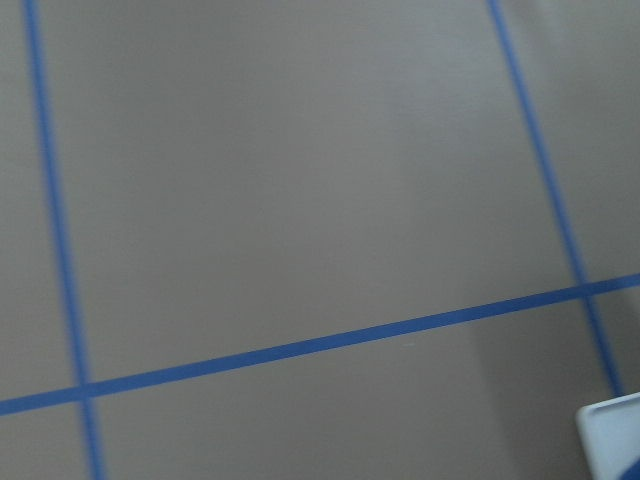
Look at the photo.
| nearer the camera, the spot at [354, 45] or the spot at [240, 434] | the spot at [240, 434] |
| straight-line distance the spot at [232, 212] to the spot at [354, 45] | 18.6 cm |
| lens-to-spot at [332, 275] distance | 37.2 cm |
